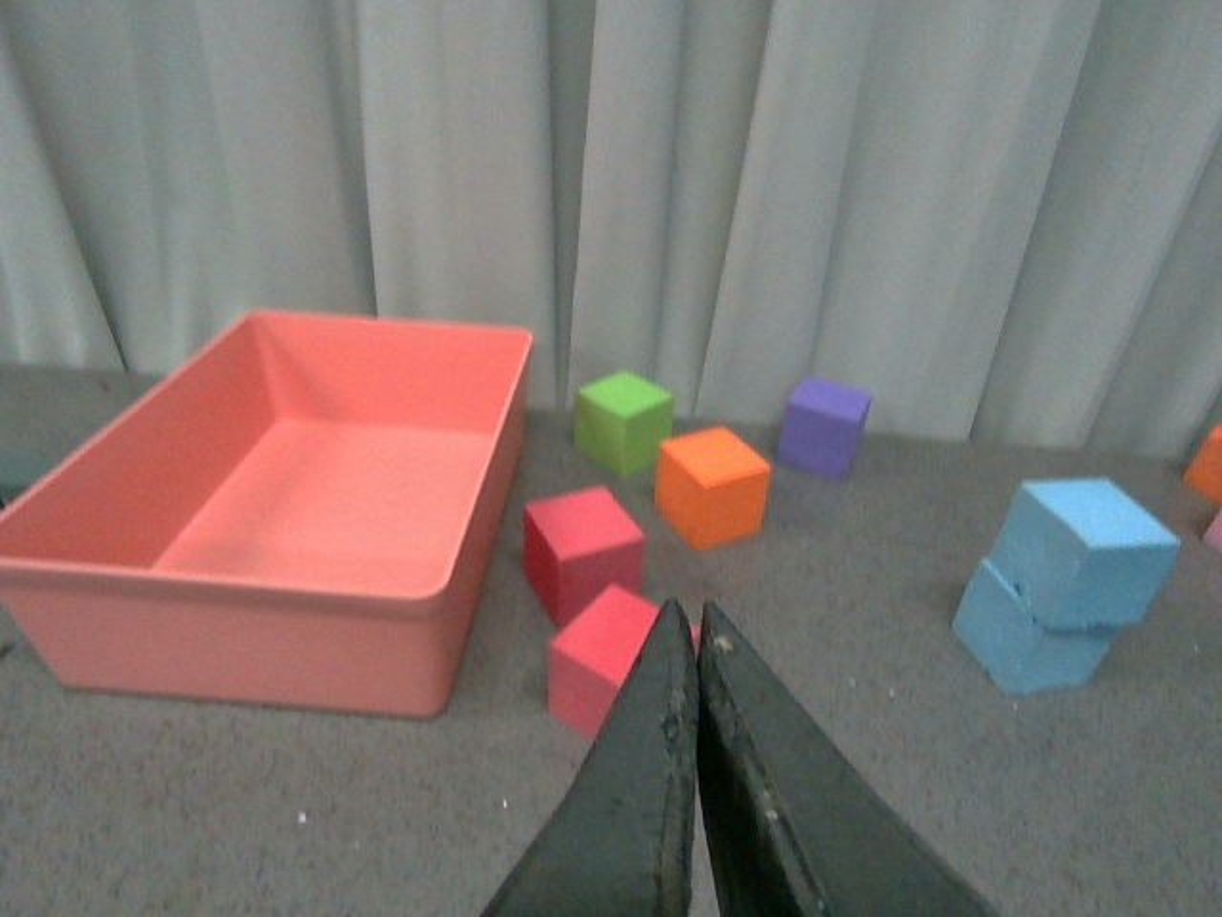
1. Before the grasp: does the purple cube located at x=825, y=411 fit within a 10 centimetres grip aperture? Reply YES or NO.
YES
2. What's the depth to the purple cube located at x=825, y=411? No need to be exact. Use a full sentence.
The camera is separated from the purple cube located at x=825, y=411 by 63 centimetres.
